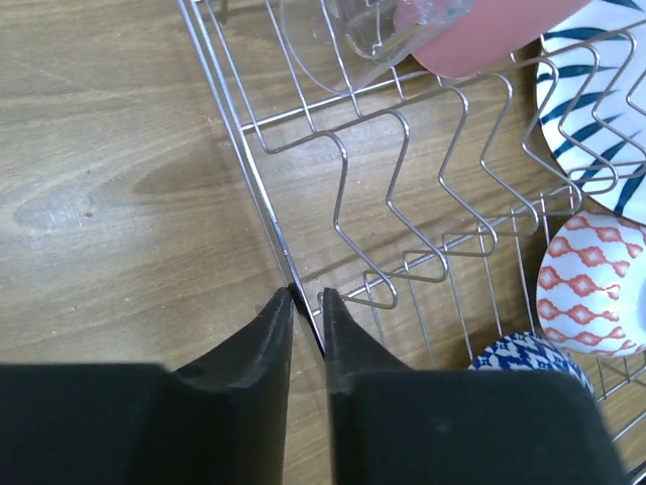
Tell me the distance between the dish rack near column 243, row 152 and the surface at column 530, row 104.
Around 0.224 m
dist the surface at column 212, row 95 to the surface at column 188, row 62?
Around 0.021 m
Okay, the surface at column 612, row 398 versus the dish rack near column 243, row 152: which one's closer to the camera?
The dish rack near column 243, row 152
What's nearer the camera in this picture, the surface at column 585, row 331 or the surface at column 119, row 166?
The surface at column 119, row 166
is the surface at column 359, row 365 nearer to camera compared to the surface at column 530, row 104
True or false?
True
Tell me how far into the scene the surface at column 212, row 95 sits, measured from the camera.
Around 0.219 m
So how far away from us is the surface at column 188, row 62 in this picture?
Around 0.212 m
